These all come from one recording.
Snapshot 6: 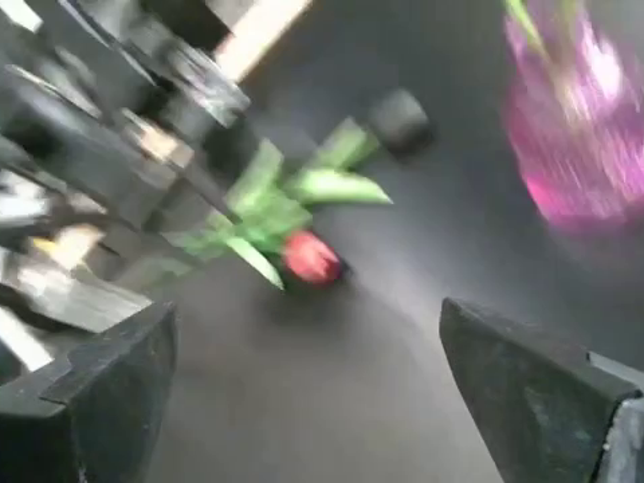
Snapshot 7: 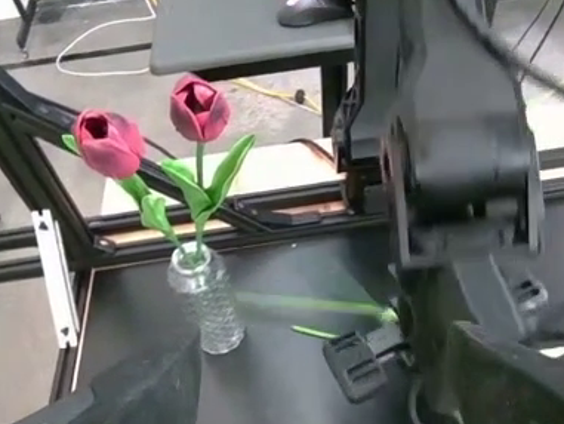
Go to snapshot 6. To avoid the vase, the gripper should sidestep left.
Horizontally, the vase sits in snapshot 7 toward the left.
